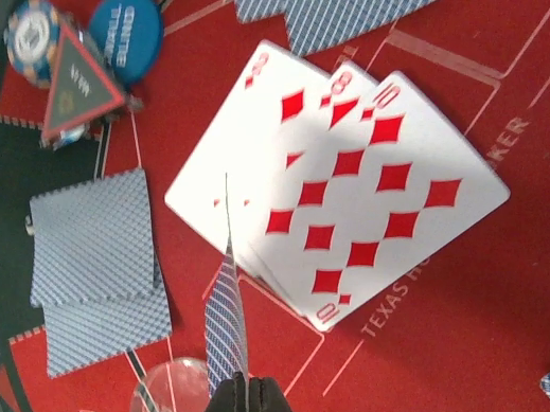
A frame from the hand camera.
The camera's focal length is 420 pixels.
Does the card near (391, 184) measure wider than 13 cm across? True or false?

false

Let me know the depth of the blue disc near (125, 27). A rough figure will do.

21 cm

